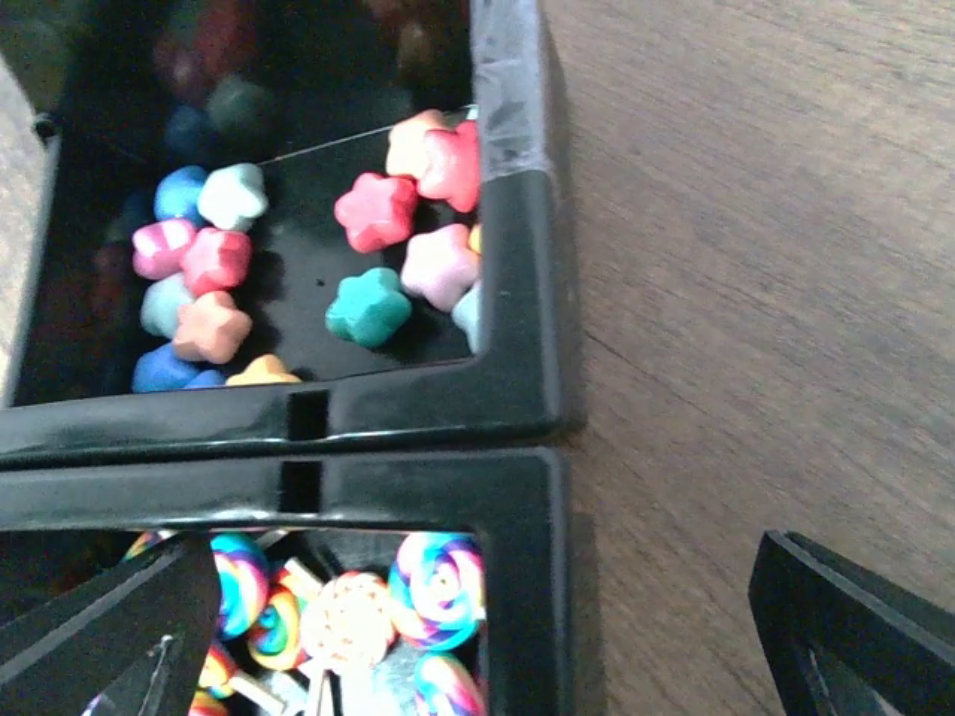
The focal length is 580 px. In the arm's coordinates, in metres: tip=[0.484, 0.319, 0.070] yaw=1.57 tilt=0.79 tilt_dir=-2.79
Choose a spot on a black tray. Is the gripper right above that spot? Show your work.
Black tray: pixel (420, 391)
Going straight down, the gripper lands at: (550, 556)
Error right in the picture: about 0.001 m
Error up in the picture: about 0.023 m
Picture right, in the arm's axes = (cos(yaw), sin(yaw)) = (cos(1.57), sin(1.57)) = (0.001, 1.000)
Picture up, in the arm's axes = (-sin(yaw), cos(yaw)) = (-1.000, 0.001)
Move = error right * picture right + error up * picture up = 0.001 * (0.001, 1.000) + 0.023 * (-1.000, 0.001) = (-0.023, 0.001) m
New position = tip + move = (0.484, 0.319) + (-0.023, 0.001) = (0.461, 0.320) m
Length of the move = sqrt((-0.023)^2 + 0.001^2) = 0.023 m
Lined up (within 0.02 m)? 0.023 >= 0.02, so no
